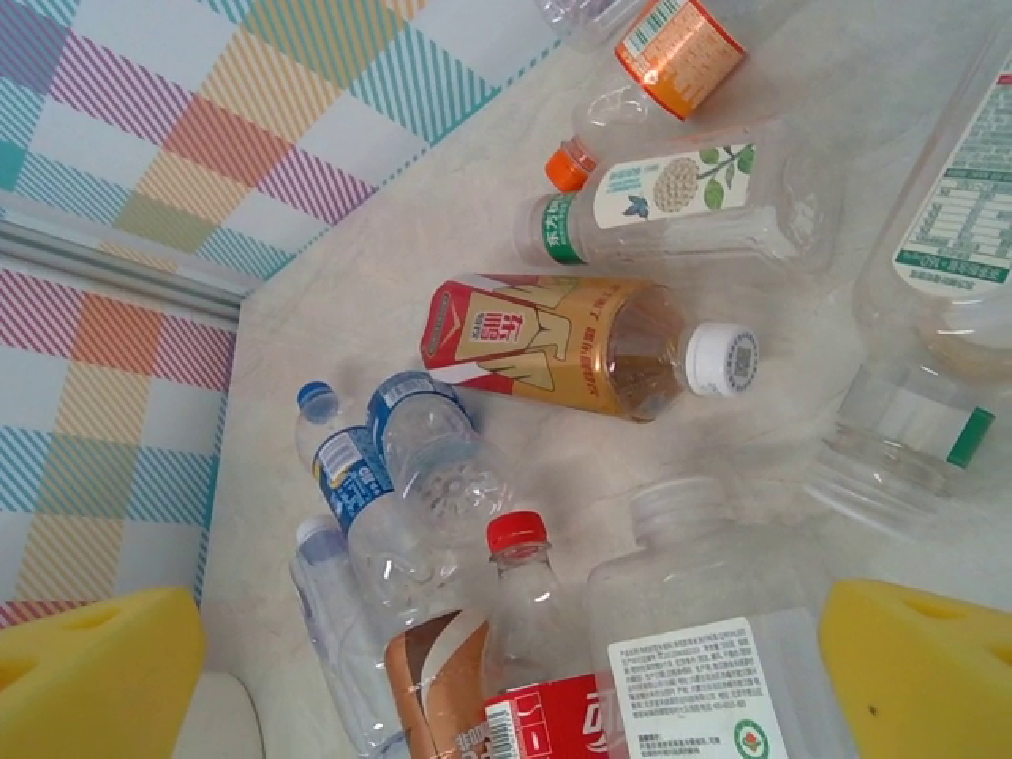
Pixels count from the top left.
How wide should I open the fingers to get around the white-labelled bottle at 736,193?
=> about 5.3 centimeters
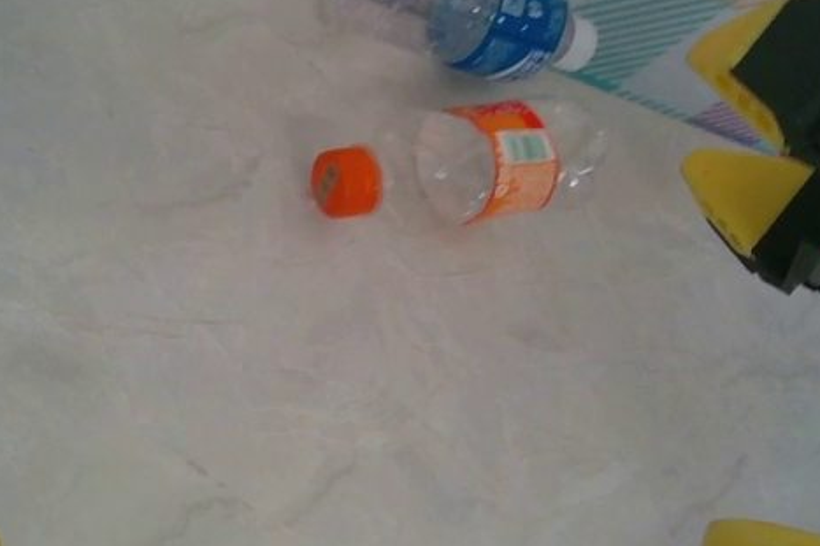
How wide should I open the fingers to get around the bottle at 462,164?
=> about 5.5 centimeters
